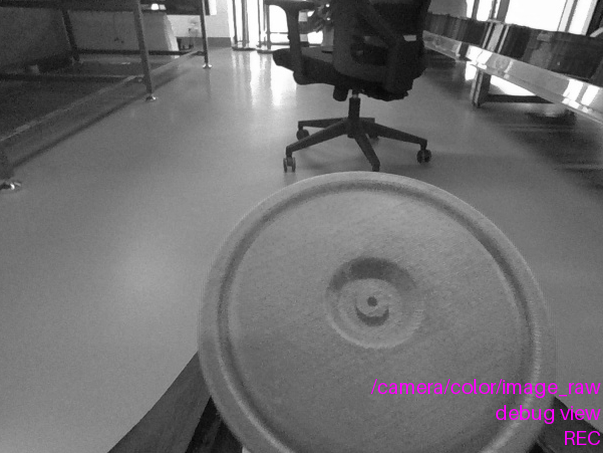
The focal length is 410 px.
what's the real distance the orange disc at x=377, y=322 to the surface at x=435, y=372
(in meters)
About 0.012 metres
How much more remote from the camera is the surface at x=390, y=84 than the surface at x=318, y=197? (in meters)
About 1.384 metres
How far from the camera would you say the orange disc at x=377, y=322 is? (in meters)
About 0.063 metres
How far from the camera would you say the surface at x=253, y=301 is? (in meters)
About 0.064 metres
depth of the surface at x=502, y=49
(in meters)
About 2.043 metres
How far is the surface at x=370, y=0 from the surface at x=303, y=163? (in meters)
About 0.672 metres
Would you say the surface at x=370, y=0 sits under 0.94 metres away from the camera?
No
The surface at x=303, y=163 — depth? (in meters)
About 1.758 metres
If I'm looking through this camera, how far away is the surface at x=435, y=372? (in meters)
About 0.062 metres
